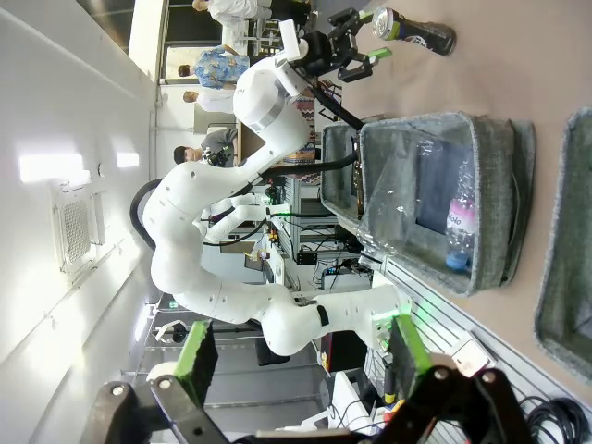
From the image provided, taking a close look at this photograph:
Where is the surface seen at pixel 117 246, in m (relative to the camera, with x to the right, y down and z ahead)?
(-2.151, 0.220, 3.593)

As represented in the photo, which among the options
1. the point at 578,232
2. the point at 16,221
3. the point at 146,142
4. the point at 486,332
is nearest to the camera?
the point at 578,232

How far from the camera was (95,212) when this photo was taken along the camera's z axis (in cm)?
293.8

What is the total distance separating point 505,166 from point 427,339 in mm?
594

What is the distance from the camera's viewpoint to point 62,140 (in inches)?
88.11

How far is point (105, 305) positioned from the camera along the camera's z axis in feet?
9.940

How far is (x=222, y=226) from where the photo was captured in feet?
7.178

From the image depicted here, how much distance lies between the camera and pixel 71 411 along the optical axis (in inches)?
74.16

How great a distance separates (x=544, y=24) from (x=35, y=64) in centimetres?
274.1

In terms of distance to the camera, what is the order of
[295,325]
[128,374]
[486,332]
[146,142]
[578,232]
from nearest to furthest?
[578,232] → [486,332] → [295,325] → [128,374] → [146,142]

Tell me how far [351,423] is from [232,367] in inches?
136.15

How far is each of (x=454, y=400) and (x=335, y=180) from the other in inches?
33.33

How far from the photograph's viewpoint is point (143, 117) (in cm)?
475.8

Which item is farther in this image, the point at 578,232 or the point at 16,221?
the point at 16,221

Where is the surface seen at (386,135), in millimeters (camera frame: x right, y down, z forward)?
(159, -165, 559)

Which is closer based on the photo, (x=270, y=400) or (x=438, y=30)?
(x=438, y=30)

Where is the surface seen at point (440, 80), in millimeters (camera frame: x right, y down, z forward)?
(248, -254, 495)

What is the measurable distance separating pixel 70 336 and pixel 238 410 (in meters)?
2.050

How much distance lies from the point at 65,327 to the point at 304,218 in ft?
6.825

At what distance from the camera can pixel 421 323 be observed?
813 millimetres

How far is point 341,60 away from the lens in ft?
1.791

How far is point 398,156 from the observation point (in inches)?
23.11
